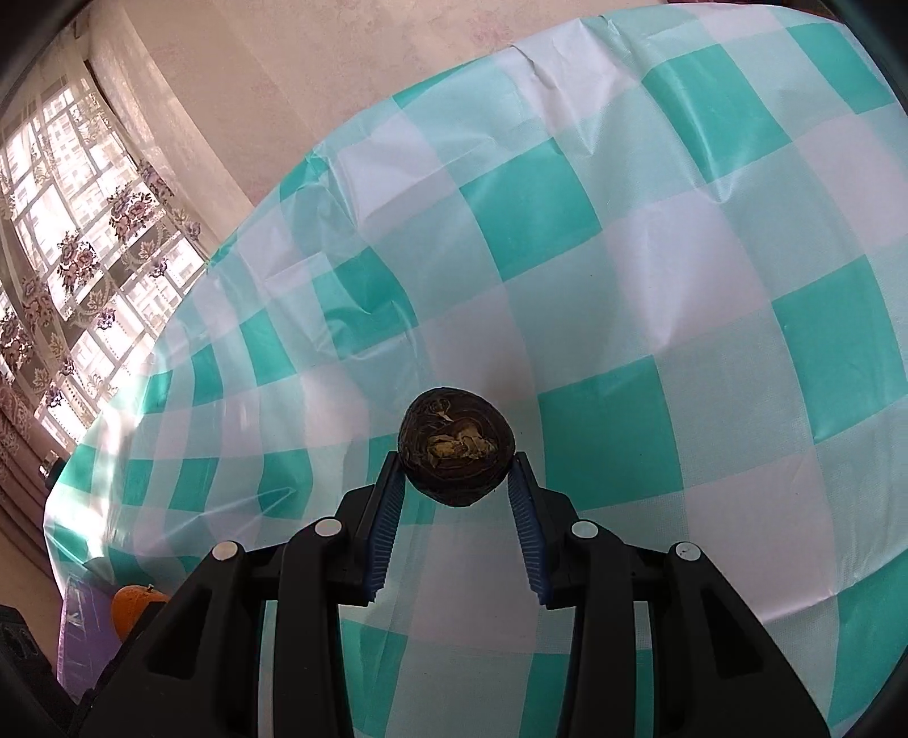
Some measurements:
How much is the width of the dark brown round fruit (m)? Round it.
Around 0.04 m across.

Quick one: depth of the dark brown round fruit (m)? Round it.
Looks like 0.11 m.

